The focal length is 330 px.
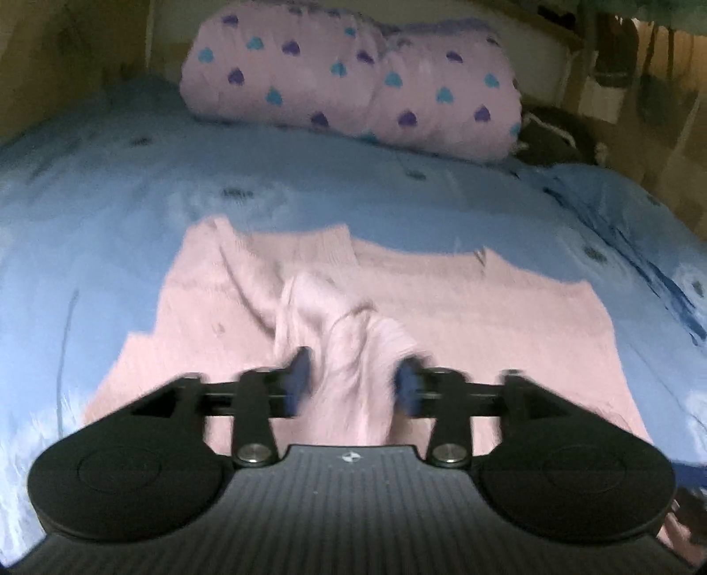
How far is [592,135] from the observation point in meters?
0.98

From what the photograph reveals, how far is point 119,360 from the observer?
17.7cm

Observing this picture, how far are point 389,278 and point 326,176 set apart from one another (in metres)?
0.25

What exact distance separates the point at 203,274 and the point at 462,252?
0.28 metres

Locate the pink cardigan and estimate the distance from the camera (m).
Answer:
(486, 319), 0.268 m

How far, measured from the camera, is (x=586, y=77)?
3.300ft

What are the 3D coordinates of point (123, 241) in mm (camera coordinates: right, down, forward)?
(-246, -35, 283)

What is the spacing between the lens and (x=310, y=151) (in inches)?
22.67

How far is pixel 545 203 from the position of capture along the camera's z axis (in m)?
0.59

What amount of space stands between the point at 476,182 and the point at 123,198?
60.8cm

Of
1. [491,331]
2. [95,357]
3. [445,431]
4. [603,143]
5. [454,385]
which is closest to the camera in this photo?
[445,431]

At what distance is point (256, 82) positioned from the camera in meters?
0.66

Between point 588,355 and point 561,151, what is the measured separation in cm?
104.6

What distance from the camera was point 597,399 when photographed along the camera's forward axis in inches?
8.00

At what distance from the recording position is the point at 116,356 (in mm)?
179

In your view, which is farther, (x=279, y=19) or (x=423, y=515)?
(x=279, y=19)

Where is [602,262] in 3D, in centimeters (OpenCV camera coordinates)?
(41.6, -2.0, 43.2)

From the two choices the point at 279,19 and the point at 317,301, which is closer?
the point at 317,301
